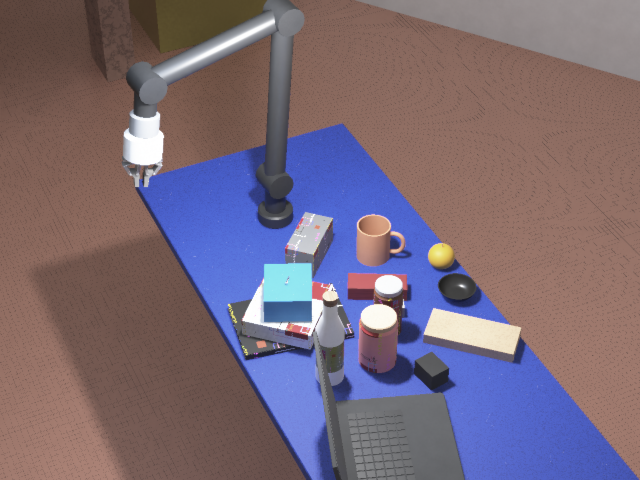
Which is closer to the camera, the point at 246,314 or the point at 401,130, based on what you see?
the point at 246,314

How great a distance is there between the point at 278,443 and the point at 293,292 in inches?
39.33

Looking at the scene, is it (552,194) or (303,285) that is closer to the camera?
(303,285)

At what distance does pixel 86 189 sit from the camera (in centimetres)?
454.3

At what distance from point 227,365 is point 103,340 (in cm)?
39.8

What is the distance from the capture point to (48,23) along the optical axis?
537.7 cm

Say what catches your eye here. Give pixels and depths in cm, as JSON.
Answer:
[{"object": "mug", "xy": [375, 240], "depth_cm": 297.9}]

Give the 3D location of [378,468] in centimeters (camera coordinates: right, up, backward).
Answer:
(11.5, -44.8, -256.1)

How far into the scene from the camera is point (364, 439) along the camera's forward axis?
2617 mm

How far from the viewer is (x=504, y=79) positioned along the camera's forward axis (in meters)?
5.061

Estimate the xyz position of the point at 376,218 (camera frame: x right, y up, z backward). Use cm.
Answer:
(13.1, 5.0, -303.2)

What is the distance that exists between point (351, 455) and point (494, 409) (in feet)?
1.069

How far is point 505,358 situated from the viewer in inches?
109.96

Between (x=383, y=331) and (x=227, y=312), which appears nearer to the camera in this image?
(x=383, y=331)

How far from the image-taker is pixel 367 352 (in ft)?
8.973

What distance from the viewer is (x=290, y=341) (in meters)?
2.806

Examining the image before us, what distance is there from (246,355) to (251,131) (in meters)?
2.113

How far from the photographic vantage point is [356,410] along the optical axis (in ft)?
8.783
